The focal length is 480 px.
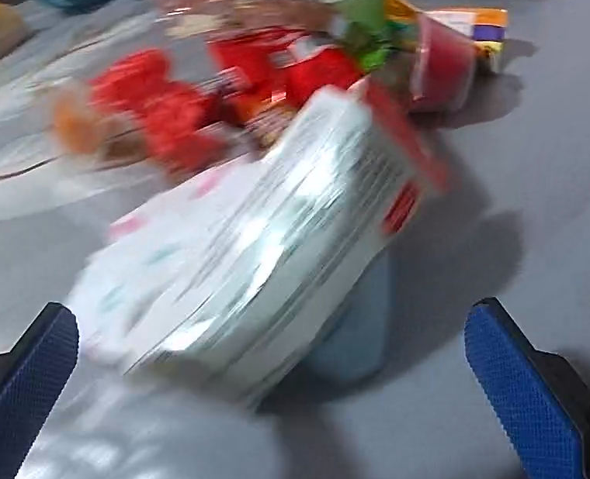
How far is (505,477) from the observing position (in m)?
0.126

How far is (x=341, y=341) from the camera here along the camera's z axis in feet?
0.447

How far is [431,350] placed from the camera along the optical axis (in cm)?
16.0

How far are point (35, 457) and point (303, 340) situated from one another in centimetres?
11.6

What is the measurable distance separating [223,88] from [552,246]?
0.495ft

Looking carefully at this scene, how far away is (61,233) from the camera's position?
226 mm

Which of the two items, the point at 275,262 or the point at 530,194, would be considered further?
the point at 530,194

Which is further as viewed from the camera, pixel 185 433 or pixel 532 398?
pixel 185 433

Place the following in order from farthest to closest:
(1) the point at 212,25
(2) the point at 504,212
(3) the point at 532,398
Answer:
(1) the point at 212,25 → (2) the point at 504,212 → (3) the point at 532,398

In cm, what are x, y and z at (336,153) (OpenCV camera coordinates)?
(1.1, -2.2, 11.9)

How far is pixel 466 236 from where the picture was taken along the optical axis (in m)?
0.190

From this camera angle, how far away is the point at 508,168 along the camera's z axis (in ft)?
0.690

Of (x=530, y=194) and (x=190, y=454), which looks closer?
(x=190, y=454)

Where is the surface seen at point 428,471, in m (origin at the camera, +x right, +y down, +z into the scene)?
(0.041, 0.073, 0.132)

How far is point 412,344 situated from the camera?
0.163 m

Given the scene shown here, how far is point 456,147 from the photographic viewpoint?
0.739 feet

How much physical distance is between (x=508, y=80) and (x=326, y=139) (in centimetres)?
19.5

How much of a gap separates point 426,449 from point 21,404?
0.115m

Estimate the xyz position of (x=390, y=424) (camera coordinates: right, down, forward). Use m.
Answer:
(0.031, 0.061, 0.145)

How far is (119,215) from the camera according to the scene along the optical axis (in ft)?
0.751

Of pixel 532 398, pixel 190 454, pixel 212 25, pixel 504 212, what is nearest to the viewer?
pixel 532 398

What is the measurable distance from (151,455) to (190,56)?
280 mm

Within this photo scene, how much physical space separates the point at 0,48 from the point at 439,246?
19.70 inches
